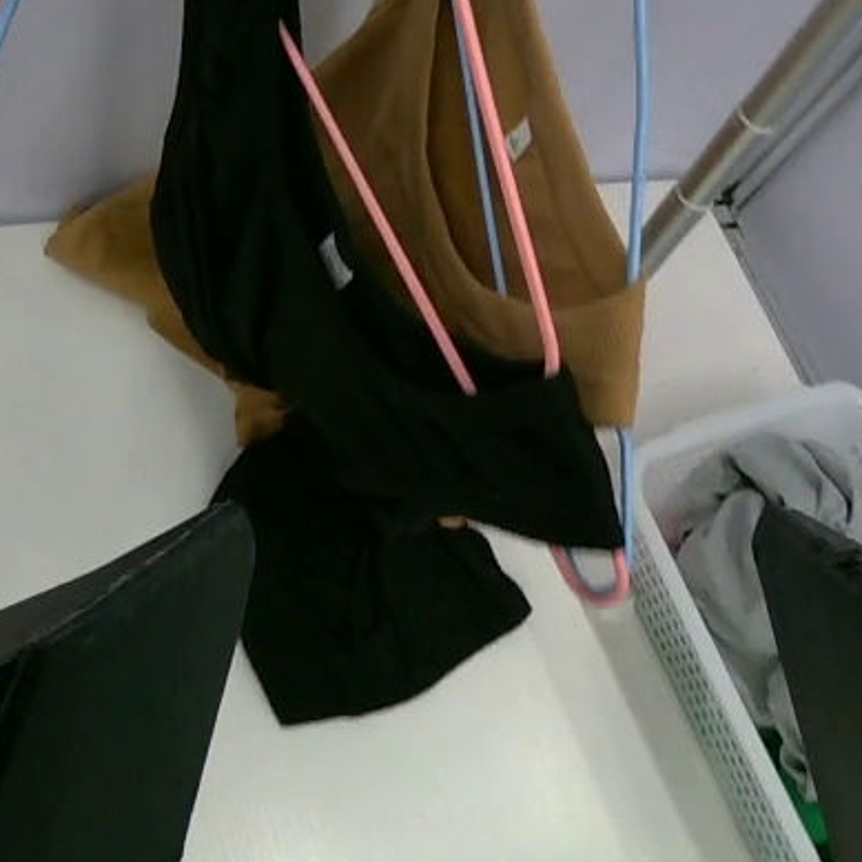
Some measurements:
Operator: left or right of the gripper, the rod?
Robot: Right
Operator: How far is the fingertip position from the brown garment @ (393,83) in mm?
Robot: 342 millimeters
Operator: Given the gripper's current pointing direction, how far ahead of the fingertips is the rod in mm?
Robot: 297 millimeters
